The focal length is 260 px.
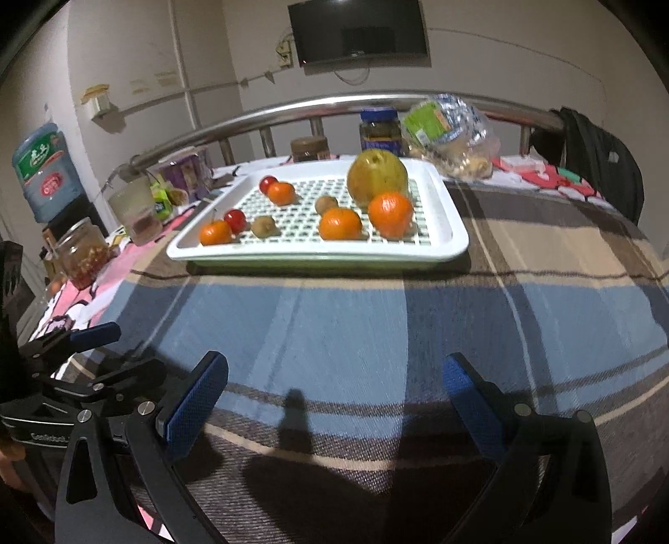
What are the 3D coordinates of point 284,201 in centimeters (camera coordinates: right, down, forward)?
(-6.4, -10.5, 33.0)

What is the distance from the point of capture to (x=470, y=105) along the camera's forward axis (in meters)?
0.313

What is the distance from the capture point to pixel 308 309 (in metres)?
0.208

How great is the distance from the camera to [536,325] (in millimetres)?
155

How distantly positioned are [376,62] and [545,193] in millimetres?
1388

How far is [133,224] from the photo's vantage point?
0.348 m

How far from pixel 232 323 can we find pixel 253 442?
0.350ft

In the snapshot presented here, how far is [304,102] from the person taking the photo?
520mm

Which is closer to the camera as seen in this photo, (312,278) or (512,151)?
(312,278)

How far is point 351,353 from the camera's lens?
172mm

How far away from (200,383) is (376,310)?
14.4 centimetres

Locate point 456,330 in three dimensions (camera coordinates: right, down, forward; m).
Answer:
(0.091, 0.038, 0.171)

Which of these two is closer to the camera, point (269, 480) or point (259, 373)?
point (269, 480)

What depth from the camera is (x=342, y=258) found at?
7.89 inches

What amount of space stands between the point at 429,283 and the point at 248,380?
165 mm

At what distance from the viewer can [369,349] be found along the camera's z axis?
17.2cm
